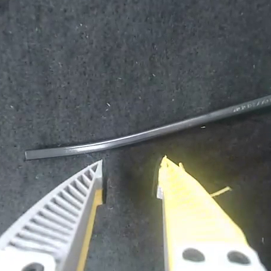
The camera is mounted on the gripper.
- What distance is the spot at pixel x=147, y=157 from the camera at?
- 13.0 cm
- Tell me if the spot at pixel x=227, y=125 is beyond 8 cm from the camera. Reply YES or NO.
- YES
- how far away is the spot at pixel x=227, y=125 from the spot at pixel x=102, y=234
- 8.0 cm
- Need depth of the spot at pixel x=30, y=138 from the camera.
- 13.8 cm
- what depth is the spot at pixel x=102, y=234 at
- 13.5 cm
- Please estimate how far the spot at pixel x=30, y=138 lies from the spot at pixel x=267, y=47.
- 12.1 cm
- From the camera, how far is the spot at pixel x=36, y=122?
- 13.7 cm
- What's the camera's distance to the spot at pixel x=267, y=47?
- 12.0 cm
